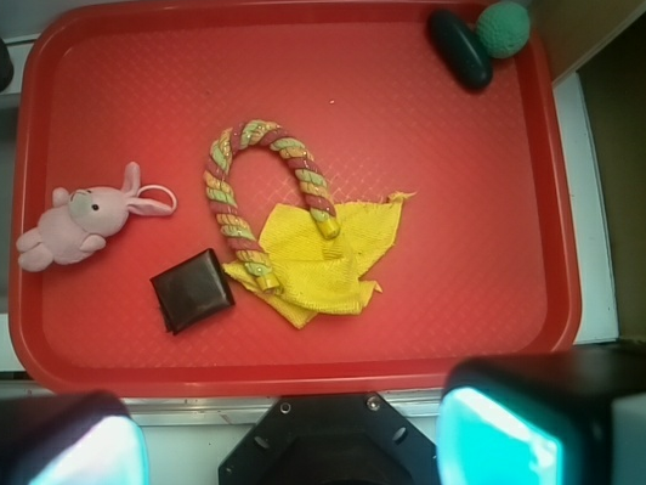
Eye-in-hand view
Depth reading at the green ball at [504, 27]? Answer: Approx. 30.0 centimetres.
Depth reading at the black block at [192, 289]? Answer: Approx. 26.7 centimetres.
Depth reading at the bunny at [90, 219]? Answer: Approx. 26.4 centimetres.
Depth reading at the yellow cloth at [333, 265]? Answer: Approx. 26.8 centimetres.
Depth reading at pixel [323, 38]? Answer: Approx. 32.1 centimetres.
